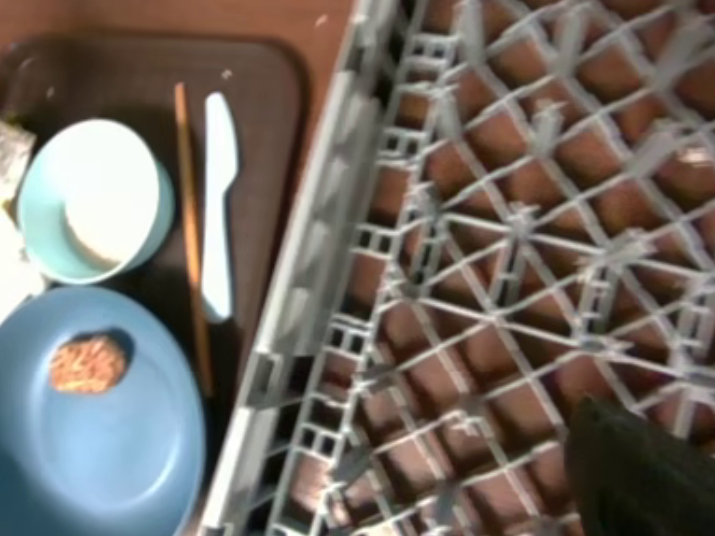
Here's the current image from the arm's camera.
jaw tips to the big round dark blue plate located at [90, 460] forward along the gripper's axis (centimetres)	26.9
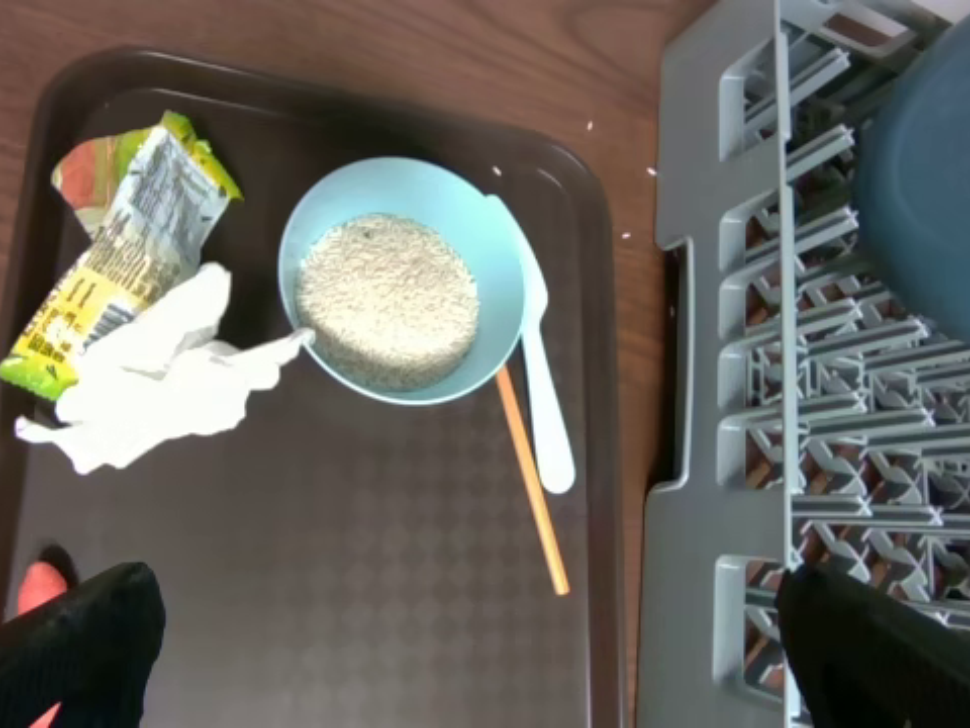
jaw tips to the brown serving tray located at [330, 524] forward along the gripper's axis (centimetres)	17.9
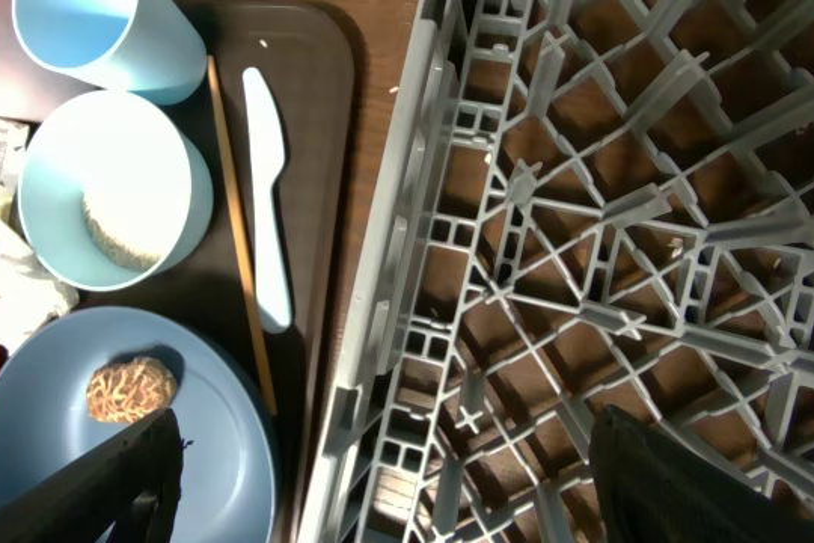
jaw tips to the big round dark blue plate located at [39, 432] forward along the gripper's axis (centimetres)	17.7
